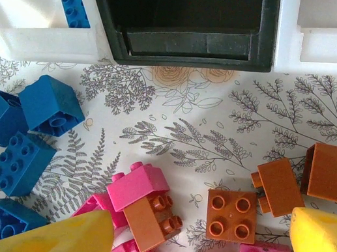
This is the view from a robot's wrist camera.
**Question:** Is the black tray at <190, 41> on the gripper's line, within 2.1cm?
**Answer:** No.

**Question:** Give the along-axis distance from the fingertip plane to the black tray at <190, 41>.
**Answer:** 0.116m.

